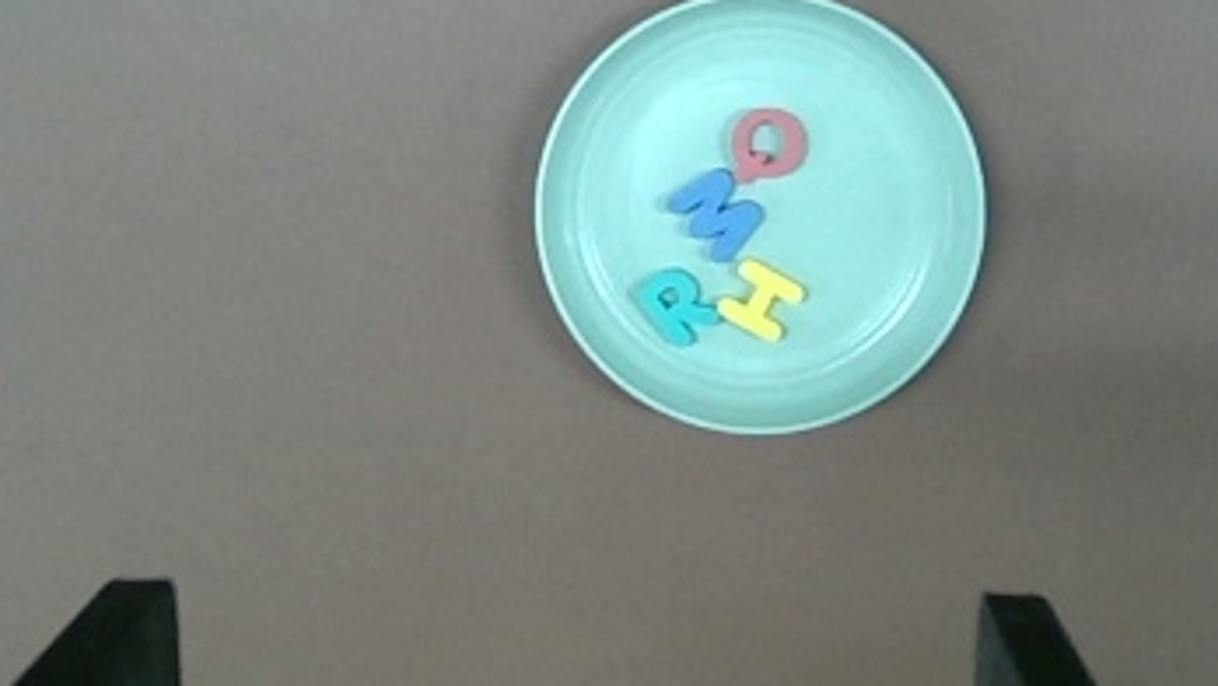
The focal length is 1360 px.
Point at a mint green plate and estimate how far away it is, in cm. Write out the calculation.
Location: (876, 229)
Edges: (602, 55), (917, 369)
Size in the image = √((917 − 602)² + (369 − 55)²) = 445 px
Physical size ≈ 19.9 cm
Distance = focal length × physical size ÷ size in the image = 1360 × 19.9 ÷ 445 = 60.8 cm
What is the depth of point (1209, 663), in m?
0.641
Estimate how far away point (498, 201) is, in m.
0.634
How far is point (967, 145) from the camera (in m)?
0.596
